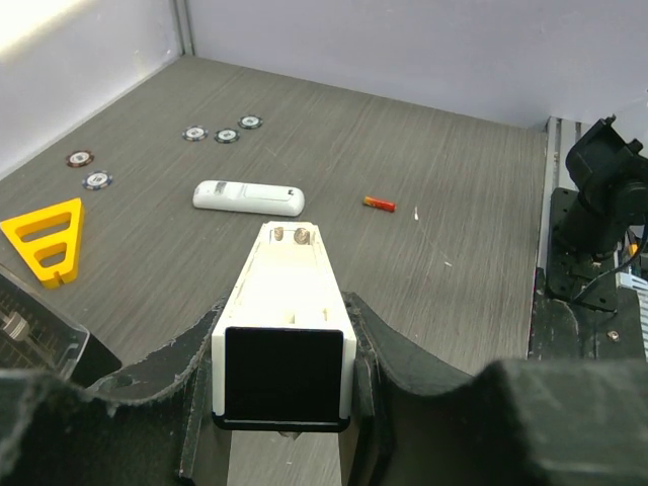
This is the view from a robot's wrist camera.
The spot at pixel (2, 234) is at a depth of 52 centimetres.
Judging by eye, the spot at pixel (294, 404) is 9 centimetres from the camera.
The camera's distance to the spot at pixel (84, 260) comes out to 50 centimetres.
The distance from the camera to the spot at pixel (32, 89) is 63 centimetres.
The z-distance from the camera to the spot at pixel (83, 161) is 62 centimetres.
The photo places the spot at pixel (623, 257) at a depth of 54 centimetres.
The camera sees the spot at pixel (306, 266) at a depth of 14 centimetres.
